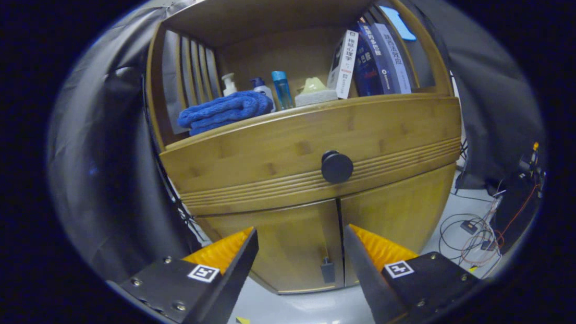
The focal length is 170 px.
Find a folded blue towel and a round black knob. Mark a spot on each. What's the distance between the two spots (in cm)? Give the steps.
Folded blue towel: at (224, 111), depth ≈ 25.9 cm
Round black knob: at (336, 166), depth ≈ 20.1 cm
Difference in the image plane ≈ 20.5 cm
Depth difference = 25.9 - 20.1 = 5.8 cm
Distance = √(difference in the image plane² + depth difference²) = √(20.5² + 5.8²) = 21.3 cm
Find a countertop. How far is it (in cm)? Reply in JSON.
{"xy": [328, 105], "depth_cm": 20.7}
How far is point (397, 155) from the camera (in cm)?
22.9
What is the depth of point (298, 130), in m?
0.21
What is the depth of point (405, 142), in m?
0.22
